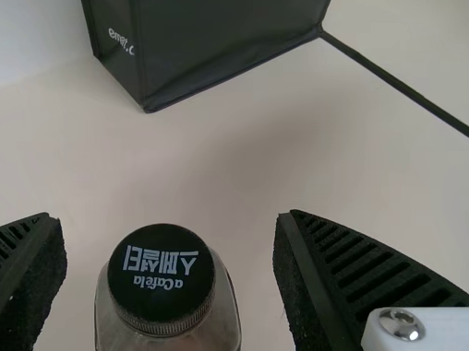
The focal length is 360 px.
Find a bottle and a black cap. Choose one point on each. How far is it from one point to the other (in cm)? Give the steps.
Bottle: pixel (168, 328), depth ≈ 12.2 cm
Black cap: pixel (162, 266), depth ≈ 12.8 cm
Difference across the image ≈ 2.0 cm
Depth difference = 12.8 − 12.2 = 0.6 cm
Total distance = √(difference across the image² + depth difference²) = √(2.0² + 0.6²) = 2.1 cm
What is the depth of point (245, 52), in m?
0.434
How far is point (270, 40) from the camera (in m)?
0.450
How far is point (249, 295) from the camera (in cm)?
29.4
